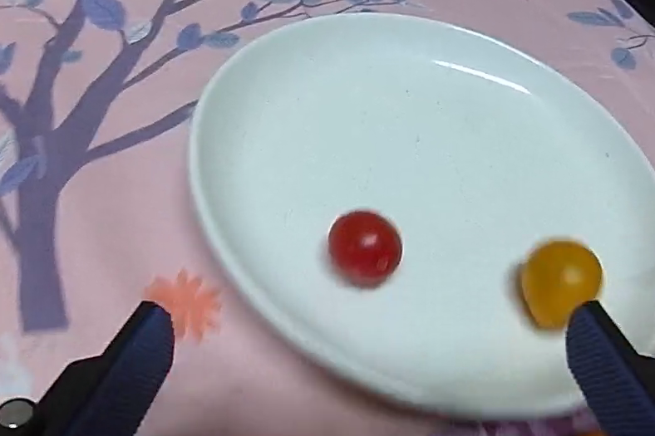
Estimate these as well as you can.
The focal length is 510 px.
<question>To tow the white plate at (435, 89) further from the centre of the photo, which side of it should the rope be tied to, right or left?</question>
<answer>right</answer>
<question>To tow the red cherry tomato at (366, 248) over to the small orange fruit at (561, 284), which way should the robot drag it, left or right?</question>
<answer>right</answer>
<question>Sweeping across the picture rightward, which of the red cherry tomato at (366, 248) or the small orange fruit at (561, 284) gets touched first?</question>
<answer>the red cherry tomato</answer>
